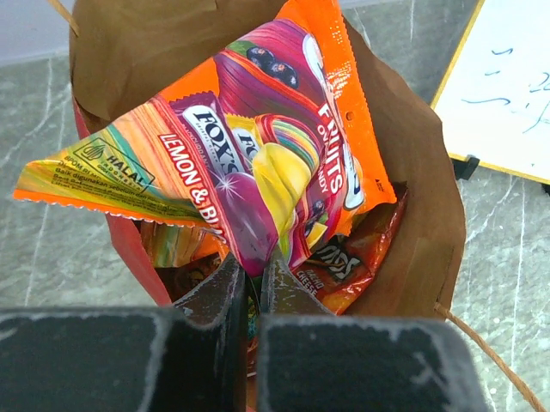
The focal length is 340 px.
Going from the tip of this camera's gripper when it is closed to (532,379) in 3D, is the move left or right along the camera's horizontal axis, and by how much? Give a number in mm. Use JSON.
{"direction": "right", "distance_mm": 23}

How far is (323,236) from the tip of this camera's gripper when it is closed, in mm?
45

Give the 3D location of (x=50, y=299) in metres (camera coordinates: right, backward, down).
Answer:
(-0.273, -0.406, 0.112)

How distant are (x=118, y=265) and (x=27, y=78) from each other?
26.4 centimetres

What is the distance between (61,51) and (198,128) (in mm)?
427

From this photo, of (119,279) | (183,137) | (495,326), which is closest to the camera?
(183,137)

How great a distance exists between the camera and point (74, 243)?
0.414 m

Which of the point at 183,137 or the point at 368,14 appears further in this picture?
the point at 368,14

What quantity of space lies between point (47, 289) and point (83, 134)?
305 mm

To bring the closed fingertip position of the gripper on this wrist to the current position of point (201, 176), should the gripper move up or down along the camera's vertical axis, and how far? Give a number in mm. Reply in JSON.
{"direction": "up", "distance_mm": 30}

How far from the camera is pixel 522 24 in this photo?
0.375 meters

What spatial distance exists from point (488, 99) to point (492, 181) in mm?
128

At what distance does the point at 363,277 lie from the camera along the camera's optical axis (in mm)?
274

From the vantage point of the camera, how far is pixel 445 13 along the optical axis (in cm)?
49.3

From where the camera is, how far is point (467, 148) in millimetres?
440

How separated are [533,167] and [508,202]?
5.6 cm

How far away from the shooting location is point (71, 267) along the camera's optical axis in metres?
0.411

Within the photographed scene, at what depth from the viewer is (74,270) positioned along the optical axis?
411 millimetres

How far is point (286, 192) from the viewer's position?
0.420ft

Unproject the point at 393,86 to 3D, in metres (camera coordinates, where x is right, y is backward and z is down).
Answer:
(0.074, -0.208, -0.076)

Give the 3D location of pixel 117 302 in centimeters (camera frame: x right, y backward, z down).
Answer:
(-19.4, -41.4, 11.7)

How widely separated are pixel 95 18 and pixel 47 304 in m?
0.344

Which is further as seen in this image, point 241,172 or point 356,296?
point 356,296

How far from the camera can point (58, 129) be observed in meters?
0.421

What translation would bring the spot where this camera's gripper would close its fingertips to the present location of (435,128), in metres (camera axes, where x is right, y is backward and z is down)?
(0.096, -0.053, -0.067)

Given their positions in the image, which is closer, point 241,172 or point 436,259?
point 241,172

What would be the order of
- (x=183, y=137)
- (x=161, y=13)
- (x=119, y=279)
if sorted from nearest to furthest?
(x=183, y=137), (x=161, y=13), (x=119, y=279)
